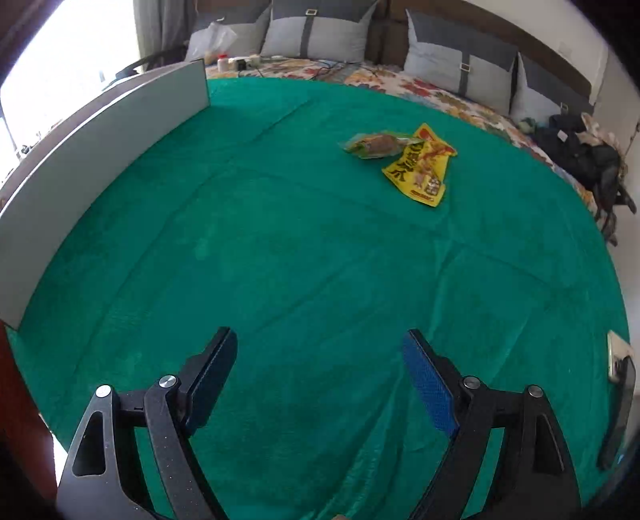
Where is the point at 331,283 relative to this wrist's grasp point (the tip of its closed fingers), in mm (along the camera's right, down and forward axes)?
(9, -24, 36)

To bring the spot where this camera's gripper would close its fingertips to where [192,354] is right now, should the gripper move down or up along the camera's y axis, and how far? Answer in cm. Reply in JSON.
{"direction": "down", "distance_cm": 1.9}

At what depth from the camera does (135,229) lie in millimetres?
187

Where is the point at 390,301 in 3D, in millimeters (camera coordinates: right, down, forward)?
(49, 25, 158)

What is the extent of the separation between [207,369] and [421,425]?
0.121 m

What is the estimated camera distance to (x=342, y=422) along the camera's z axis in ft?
0.382

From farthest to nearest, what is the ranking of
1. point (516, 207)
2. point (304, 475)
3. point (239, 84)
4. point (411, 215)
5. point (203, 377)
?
1. point (239, 84)
2. point (516, 207)
3. point (411, 215)
4. point (304, 475)
5. point (203, 377)

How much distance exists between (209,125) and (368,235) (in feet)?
0.973

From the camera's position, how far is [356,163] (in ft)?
0.802

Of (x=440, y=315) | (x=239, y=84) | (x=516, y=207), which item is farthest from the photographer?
(x=239, y=84)

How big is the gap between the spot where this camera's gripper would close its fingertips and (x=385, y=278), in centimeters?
6.7

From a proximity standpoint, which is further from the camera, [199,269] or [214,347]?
[199,269]

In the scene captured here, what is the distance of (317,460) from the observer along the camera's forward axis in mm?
103

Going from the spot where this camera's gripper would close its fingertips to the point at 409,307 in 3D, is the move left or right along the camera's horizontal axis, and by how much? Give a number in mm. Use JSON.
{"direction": "right", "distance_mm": 61}

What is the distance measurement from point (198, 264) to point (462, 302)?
198 millimetres

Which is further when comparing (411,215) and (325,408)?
(411,215)

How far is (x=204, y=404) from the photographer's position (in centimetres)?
6.8

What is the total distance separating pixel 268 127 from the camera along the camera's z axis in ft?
0.944

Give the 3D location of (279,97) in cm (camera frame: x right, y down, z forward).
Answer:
(-6.7, -29.9, 36.3)

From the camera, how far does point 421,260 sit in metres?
0.178

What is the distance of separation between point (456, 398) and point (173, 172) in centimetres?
30.9

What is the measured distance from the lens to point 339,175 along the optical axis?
0.758 feet

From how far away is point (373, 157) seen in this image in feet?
0.805

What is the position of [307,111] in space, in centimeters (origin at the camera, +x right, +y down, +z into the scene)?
(-1.4, -23.1, 32.1)

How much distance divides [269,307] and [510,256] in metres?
0.223

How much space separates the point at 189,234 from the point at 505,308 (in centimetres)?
26.7

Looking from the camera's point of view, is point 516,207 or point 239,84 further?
point 239,84
